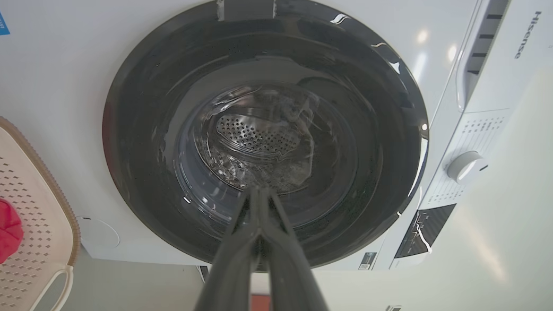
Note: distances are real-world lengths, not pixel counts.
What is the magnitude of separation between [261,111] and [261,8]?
160mm

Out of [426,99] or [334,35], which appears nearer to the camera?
[334,35]

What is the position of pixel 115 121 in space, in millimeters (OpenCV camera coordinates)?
(-246, -53, 389)

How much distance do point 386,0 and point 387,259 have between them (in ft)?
1.811

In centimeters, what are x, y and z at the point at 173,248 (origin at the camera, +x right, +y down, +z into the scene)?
(-25.5, 22.9, 61.7)

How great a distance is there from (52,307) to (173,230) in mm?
237

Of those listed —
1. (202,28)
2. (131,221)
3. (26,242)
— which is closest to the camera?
(202,28)

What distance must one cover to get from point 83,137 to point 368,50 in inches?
18.96

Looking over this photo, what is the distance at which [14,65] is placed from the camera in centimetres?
37.8

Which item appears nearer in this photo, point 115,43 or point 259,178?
point 115,43

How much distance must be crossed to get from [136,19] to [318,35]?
0.805 feet

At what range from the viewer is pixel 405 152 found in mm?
427

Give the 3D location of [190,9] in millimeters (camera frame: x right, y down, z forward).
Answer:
(-109, -183, 333)

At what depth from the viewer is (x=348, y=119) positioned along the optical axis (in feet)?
1.346

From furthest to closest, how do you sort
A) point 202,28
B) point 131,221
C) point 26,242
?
1. point 131,221
2. point 26,242
3. point 202,28

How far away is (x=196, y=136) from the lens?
0.466 metres

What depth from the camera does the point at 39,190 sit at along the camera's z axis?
0.408 m

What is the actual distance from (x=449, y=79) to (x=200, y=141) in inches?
16.66

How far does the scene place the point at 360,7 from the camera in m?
0.358

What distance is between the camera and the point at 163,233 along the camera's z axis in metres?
0.507

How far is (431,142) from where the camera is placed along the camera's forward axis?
1.562 feet

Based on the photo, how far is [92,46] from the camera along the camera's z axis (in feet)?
1.206

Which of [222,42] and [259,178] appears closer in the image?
[222,42]
